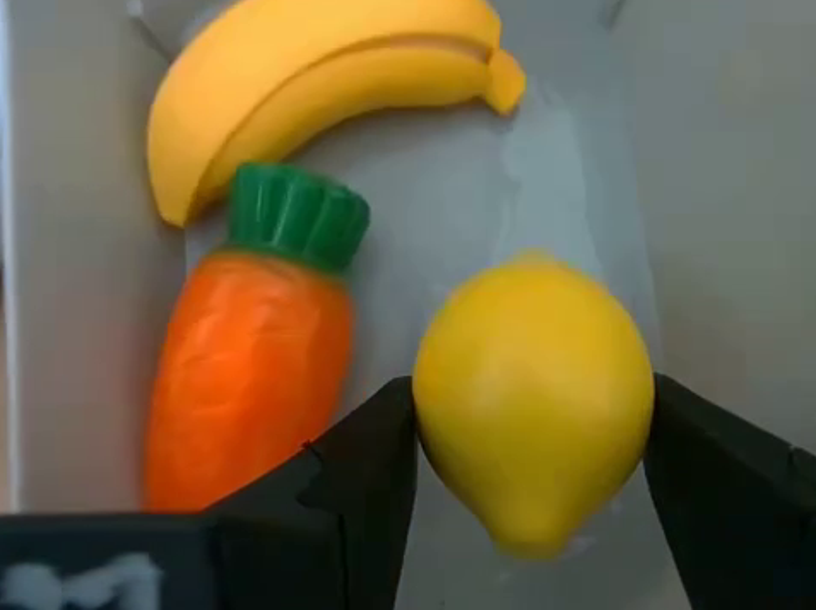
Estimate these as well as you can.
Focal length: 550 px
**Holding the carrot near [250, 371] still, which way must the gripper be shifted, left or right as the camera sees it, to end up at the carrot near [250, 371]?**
left

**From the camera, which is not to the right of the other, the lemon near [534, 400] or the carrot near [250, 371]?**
the carrot

